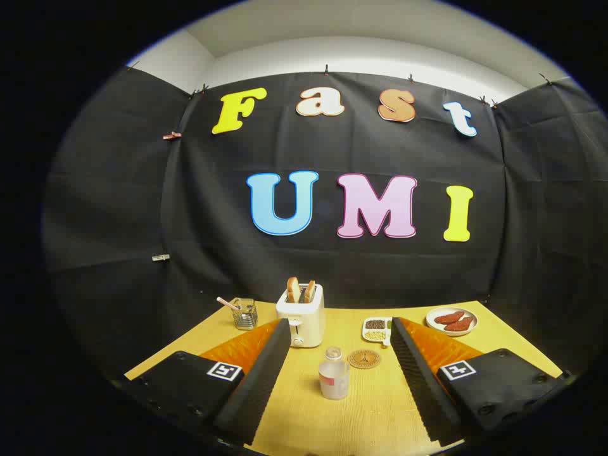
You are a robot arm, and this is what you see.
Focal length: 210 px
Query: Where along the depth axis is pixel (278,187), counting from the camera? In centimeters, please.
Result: 87.5 cm or so.
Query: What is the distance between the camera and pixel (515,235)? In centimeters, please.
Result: It's about 66.4 cm away.
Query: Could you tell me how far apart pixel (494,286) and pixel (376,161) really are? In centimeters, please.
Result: My estimate is 103.8 cm.
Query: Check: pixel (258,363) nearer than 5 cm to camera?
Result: No
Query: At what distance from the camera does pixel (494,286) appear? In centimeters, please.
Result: That's 75.2 cm.
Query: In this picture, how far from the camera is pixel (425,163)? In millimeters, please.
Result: Estimated at 796 mm.
